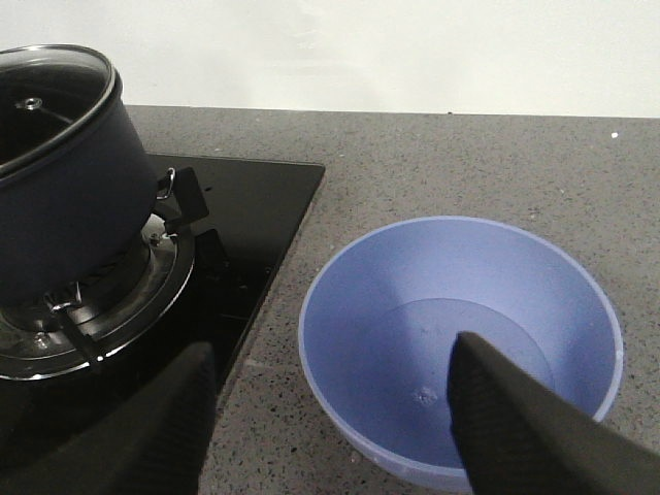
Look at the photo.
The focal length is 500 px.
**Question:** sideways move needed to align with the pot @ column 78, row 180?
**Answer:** Left by 13.8 centimetres.

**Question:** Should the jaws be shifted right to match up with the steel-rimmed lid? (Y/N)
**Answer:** N.

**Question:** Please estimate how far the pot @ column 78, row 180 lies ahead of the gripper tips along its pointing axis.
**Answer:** Approximately 17.5 centimetres.

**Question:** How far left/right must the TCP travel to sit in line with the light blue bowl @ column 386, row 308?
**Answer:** Right by 3.5 centimetres.

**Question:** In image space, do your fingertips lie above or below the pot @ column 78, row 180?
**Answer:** Below.

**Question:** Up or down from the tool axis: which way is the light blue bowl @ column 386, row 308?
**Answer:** Down.

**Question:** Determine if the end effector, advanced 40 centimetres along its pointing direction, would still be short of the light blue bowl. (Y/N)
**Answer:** N.

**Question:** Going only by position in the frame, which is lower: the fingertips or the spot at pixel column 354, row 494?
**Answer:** The spot at pixel column 354, row 494.

